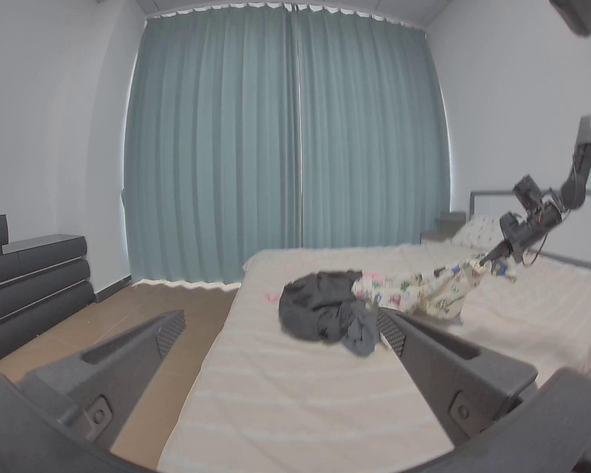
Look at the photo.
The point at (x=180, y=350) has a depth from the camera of 0.96m.
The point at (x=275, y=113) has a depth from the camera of 1.58m.
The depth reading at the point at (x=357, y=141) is 1.72m.
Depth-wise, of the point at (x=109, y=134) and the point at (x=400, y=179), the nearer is the point at (x=109, y=134).
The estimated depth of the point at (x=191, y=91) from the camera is 1.44m.
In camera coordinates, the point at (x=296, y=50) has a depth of 1.46m.
